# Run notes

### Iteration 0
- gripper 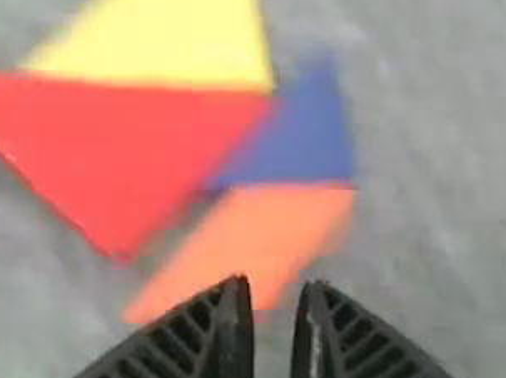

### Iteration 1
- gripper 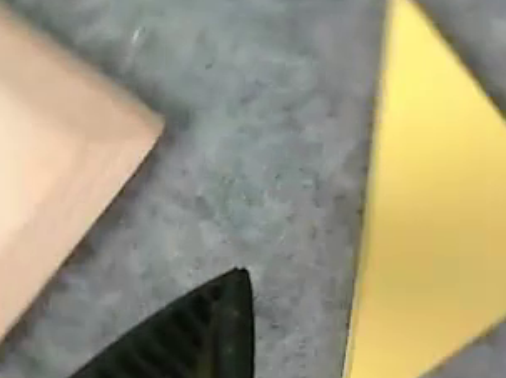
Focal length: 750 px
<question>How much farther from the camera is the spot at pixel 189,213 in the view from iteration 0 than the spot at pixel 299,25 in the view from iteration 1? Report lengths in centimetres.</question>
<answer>6.4 centimeters.</answer>
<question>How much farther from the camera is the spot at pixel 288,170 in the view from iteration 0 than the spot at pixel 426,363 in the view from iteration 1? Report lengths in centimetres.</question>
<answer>4.8 centimeters.</answer>
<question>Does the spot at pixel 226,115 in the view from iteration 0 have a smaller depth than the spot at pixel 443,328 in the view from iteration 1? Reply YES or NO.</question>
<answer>NO.</answer>
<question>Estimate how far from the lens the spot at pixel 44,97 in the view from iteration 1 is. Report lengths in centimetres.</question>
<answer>14.1 centimeters.</answer>
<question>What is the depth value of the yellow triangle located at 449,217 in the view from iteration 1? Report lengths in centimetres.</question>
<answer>15.5 centimeters.</answer>
